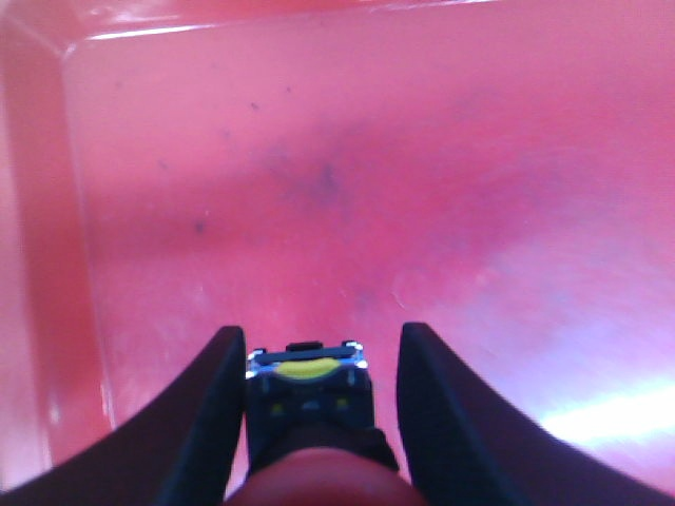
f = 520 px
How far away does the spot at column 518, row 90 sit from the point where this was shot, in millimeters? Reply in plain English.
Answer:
From the viewpoint of this photo, the spot at column 518, row 90 is 224 mm away.
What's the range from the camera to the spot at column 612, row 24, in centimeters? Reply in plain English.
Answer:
Looking through the camera, the spot at column 612, row 24 is about 23 cm away.
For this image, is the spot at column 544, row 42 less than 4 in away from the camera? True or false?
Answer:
False.
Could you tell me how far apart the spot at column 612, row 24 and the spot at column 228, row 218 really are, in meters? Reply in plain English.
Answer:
The estimated distance from the spot at column 228, row 218 to the spot at column 612, row 24 is 0.19 m.
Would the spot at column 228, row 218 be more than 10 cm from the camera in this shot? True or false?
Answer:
True.
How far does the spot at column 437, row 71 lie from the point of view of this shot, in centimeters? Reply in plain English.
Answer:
From where the picture was taken, the spot at column 437, row 71 is about 22 cm away.
